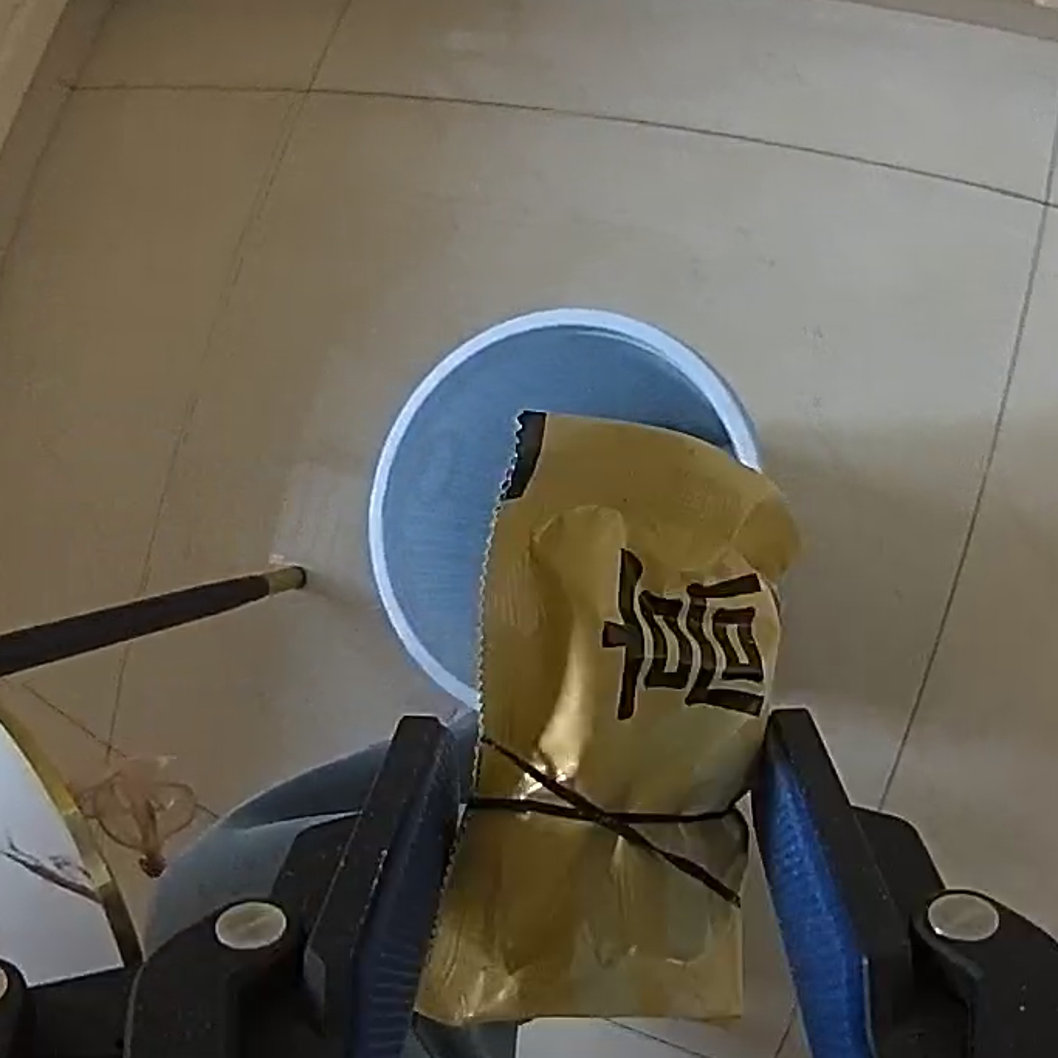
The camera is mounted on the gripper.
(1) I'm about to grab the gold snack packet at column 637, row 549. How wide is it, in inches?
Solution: 1.3
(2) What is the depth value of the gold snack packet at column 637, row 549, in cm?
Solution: 11.1
